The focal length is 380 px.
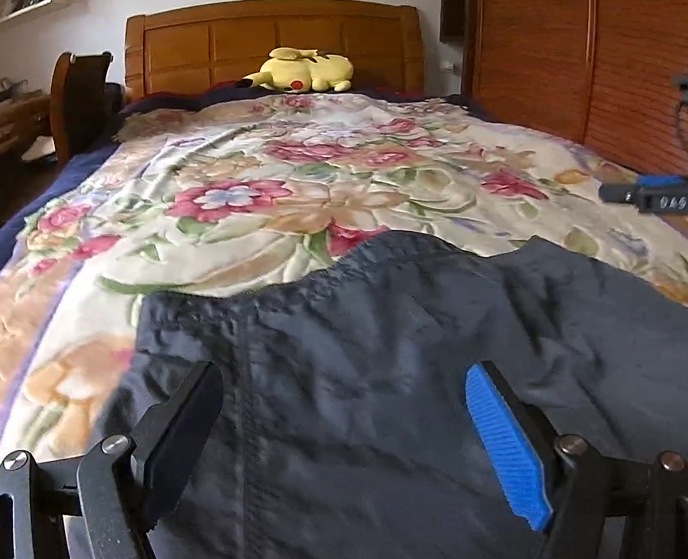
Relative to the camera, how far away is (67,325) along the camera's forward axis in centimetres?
32.1

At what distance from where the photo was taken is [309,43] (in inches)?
58.41

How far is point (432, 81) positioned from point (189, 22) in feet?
4.051

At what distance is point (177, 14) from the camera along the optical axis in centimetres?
126.5

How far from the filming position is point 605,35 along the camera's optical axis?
760mm

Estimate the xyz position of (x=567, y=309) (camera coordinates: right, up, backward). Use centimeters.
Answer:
(21.4, -2.9, -32.2)

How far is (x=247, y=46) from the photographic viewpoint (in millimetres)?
1417

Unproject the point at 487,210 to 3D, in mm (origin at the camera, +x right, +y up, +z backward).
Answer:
(231, 110, -579)

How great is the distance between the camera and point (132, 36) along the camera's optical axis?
1.245 metres

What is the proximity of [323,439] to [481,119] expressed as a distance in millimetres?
1391

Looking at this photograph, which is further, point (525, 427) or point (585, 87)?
point (585, 87)

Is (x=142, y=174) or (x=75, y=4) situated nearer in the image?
(x=142, y=174)

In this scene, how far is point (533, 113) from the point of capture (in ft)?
3.852

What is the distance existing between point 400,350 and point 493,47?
61.54 inches

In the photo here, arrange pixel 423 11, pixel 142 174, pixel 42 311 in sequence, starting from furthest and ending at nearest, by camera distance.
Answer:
pixel 423 11 > pixel 142 174 > pixel 42 311

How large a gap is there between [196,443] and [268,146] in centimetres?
89.5

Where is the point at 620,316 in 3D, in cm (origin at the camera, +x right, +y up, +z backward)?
(28.1, -3.9, -31.6)

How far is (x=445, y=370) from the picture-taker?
0.241 m

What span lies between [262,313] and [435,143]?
795 mm

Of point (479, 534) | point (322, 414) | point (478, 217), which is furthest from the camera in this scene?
point (478, 217)

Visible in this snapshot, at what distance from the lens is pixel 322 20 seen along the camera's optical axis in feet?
4.759

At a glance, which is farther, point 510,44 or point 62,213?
point 510,44

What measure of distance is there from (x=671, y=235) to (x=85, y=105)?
5.171ft
